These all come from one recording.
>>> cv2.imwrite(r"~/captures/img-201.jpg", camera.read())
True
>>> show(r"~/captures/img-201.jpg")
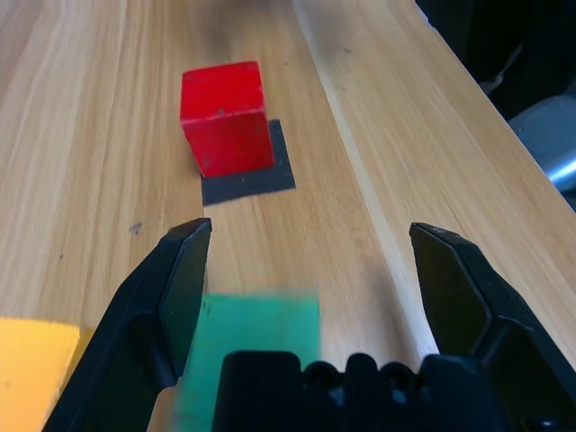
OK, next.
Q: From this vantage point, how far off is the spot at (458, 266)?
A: The distance between the lens and the spot at (458, 266) is 0.092 metres.
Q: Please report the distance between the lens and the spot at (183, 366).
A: The camera sees the spot at (183, 366) at a depth of 0.091 metres.
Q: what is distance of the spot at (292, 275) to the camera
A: Measured from the camera, the spot at (292, 275) is 0.165 metres away.
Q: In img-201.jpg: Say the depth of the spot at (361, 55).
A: The spot at (361, 55) sits 0.249 metres from the camera.
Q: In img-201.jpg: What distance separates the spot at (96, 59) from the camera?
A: Relative to the camera, the spot at (96, 59) sits at a depth of 0.279 metres.
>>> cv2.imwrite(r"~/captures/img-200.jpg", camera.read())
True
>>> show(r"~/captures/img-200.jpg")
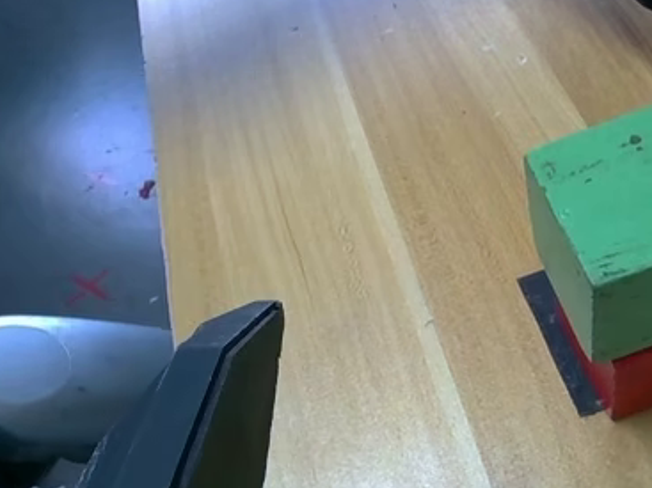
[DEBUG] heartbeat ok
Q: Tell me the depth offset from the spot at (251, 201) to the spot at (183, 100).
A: Behind the spot at (251, 201), at a greater camera distance, sits the spot at (183, 100), by 0.053 metres.
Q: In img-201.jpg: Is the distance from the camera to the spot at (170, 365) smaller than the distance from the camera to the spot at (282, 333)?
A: Yes.
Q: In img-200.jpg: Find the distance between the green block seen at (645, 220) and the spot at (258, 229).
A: The green block seen at (645, 220) and the spot at (258, 229) are 0.170 metres apart.
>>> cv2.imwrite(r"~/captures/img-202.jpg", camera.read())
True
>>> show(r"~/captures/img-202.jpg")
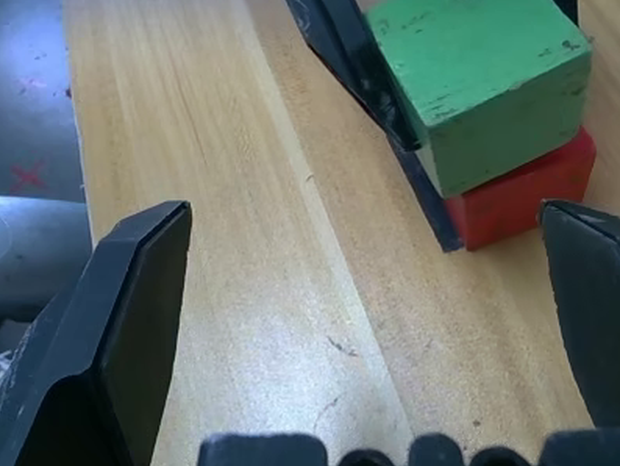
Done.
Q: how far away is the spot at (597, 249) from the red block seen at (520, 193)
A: A string stretched from the red block seen at (520, 193) to the spot at (597, 249) would measure 0.083 metres.
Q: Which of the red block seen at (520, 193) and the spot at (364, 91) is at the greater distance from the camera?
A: Ranking the red block seen at (520, 193) and the spot at (364, 91) by depth, the farther comes out as the red block seen at (520, 193).
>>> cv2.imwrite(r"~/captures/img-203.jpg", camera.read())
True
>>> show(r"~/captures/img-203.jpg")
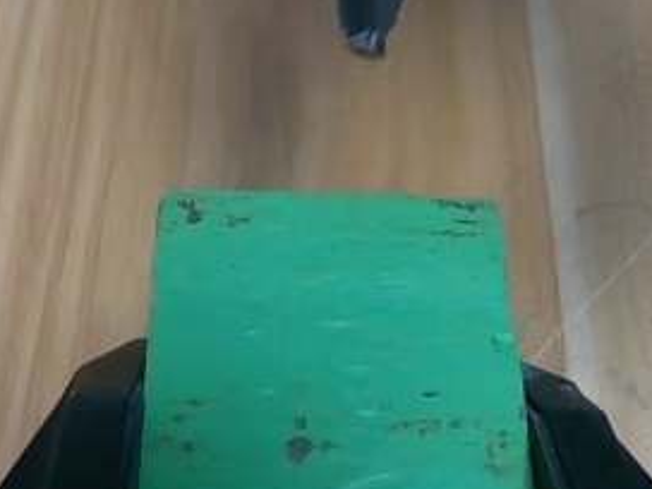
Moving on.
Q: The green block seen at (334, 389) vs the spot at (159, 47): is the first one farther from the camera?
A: No.
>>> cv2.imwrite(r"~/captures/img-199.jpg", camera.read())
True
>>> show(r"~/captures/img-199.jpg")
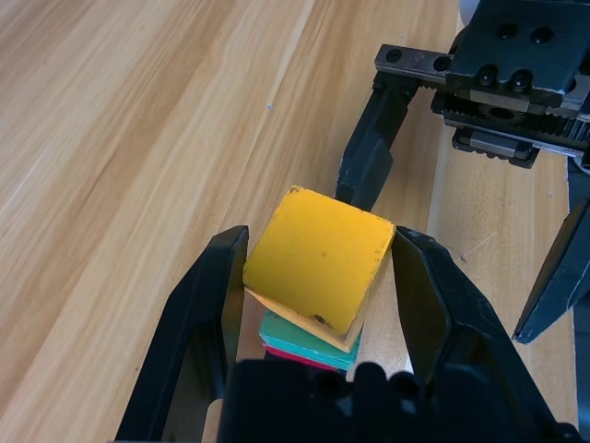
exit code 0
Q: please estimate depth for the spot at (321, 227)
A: Seen from the camera, the spot at (321, 227) lies at a depth of 0.121 metres.
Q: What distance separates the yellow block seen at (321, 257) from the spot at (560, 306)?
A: The yellow block seen at (321, 257) and the spot at (560, 306) are 0.083 metres apart.
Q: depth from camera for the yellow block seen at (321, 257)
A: Measured from the camera, the yellow block seen at (321, 257) is 0.116 metres away.
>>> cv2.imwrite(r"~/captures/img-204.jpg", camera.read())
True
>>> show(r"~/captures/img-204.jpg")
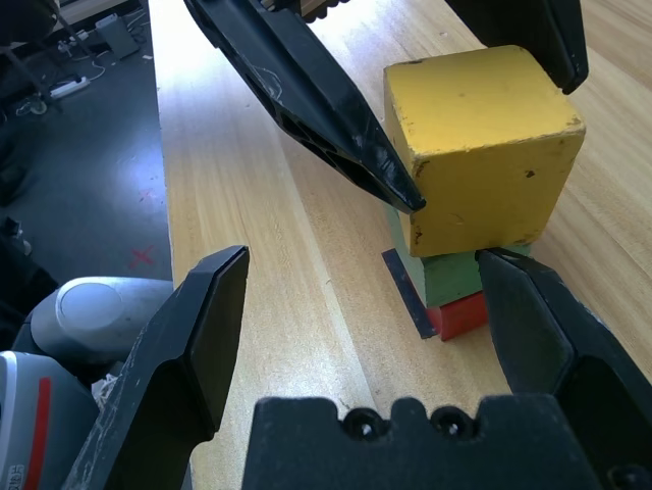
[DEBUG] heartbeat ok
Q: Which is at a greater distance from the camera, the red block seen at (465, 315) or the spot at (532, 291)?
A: Looking at the red block seen at (465, 315) and the spot at (532, 291), the one further back is the red block seen at (465, 315).
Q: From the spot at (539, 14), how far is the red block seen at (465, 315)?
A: Between the spot at (539, 14) and the red block seen at (465, 315), the distance is 0.114 metres.
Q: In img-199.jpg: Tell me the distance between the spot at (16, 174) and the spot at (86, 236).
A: The straight-line distance between the spot at (16, 174) and the spot at (86, 236) is 0.094 metres.
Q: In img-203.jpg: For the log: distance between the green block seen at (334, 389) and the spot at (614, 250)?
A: Going straight from the green block seen at (334, 389) to the spot at (614, 250) covers 0.128 metres.
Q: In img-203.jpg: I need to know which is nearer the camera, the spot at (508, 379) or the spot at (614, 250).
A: Comparing how far the spot at (508, 379) and the spot at (614, 250) are from the camera, the nearer is the spot at (508, 379).
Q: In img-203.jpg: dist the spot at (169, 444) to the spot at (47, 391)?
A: Measured in 3D, the distance from the spot at (169, 444) to the spot at (47, 391) is 0.106 metres.
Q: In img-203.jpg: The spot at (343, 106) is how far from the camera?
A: Along the camera's viewing axis, the spot at (343, 106) is 0.236 metres out.
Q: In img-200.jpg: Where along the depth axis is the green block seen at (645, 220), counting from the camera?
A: The camera's distance to the green block seen at (645, 220) comes out to 0.144 metres.
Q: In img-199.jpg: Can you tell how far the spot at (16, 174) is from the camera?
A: The camera sees the spot at (16, 174) at a depth of 0.300 metres.
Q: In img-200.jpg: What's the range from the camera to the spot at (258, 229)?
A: In camera coordinates, the spot at (258, 229) has a depth of 0.285 metres.
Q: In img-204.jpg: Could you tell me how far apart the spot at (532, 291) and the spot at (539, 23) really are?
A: The distance of the spot at (532, 291) from the spot at (539, 23) is about 0.078 metres.
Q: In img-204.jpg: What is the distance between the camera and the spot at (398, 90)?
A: Seen from the camera, the spot at (398, 90) lies at a depth of 0.107 metres.
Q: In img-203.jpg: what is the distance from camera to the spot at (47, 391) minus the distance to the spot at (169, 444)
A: The front-to-back separation from the spot at (169, 444) back to the spot at (47, 391) is 0.096 metres.
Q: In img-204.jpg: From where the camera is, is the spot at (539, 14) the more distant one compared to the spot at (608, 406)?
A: Yes.
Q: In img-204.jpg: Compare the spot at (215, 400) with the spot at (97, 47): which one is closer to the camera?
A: In the comparison between the spot at (215, 400) and the spot at (97, 47), the closer to the camera is the spot at (215, 400).
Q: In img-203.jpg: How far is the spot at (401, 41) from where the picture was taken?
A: The range from the camera to the spot at (401, 41) is 0.246 metres.
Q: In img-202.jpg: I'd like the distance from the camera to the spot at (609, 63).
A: The range from the camera to the spot at (609, 63) is 0.232 metres.
